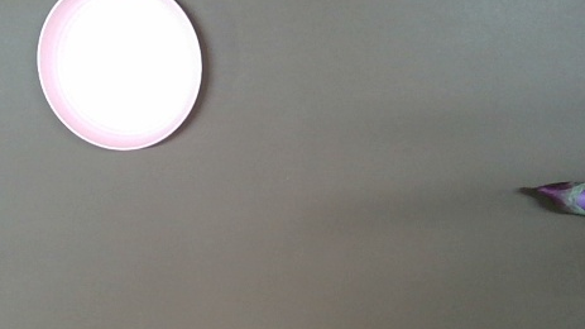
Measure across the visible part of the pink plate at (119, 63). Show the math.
True span ≈ 19.4 cm
Opposite edges: (38, 62), (201, 62)
Span in pixels = 201 - 38 = 163 px
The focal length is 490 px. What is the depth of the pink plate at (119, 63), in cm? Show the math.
Depth = focal length × true span / span in pixels = 490 × 19.4 / 163 = 58.3 cm
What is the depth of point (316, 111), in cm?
59.7
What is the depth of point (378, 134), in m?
0.60
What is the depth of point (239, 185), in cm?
63.0
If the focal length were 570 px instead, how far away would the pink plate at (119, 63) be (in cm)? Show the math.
Depth = focal length × true span / span in pixels = 570 × 19.4 / 163 = 67.8 cm
